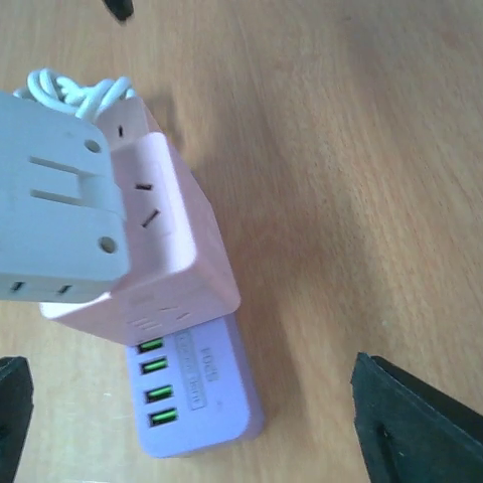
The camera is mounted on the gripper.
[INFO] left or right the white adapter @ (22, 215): Left.
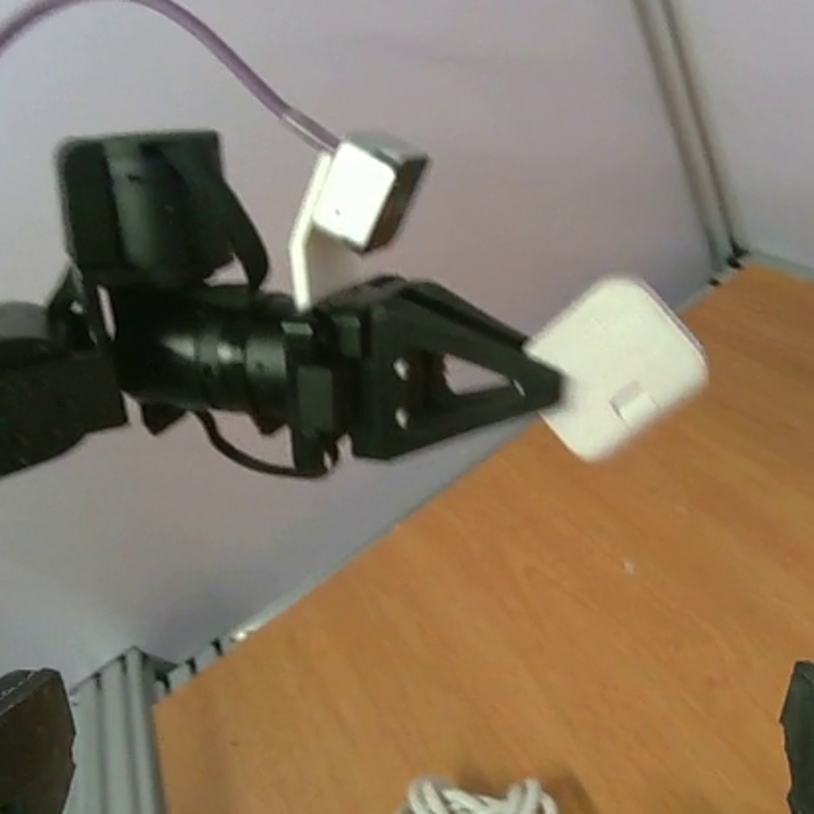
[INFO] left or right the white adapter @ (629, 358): Right.
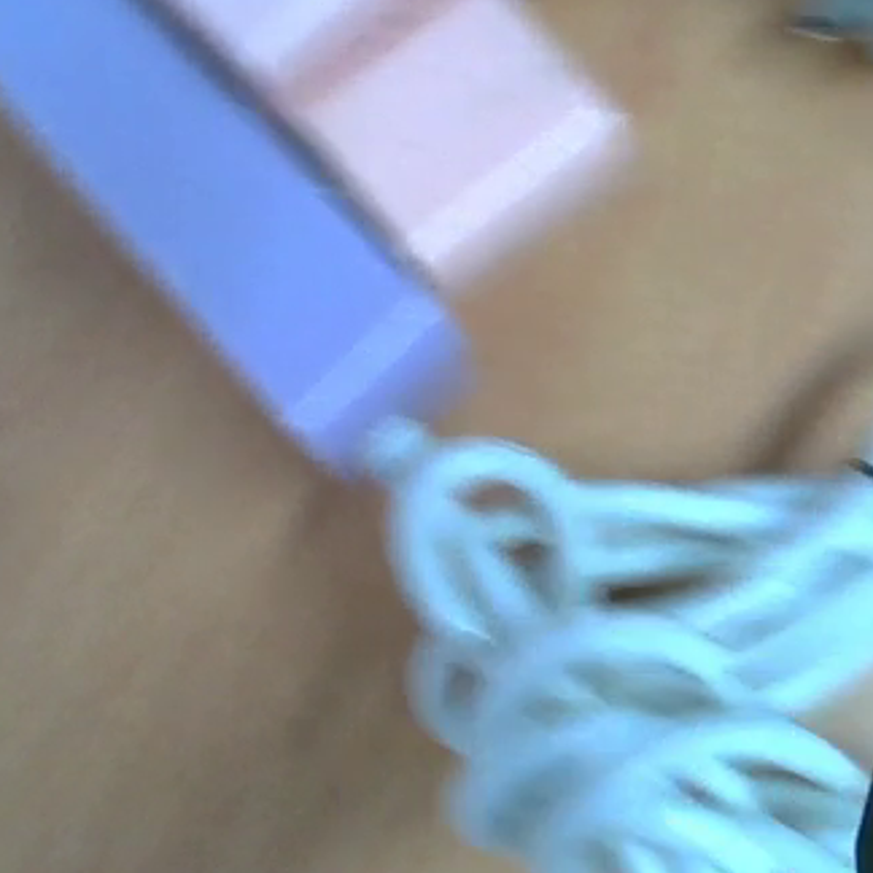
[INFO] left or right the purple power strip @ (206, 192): Left.
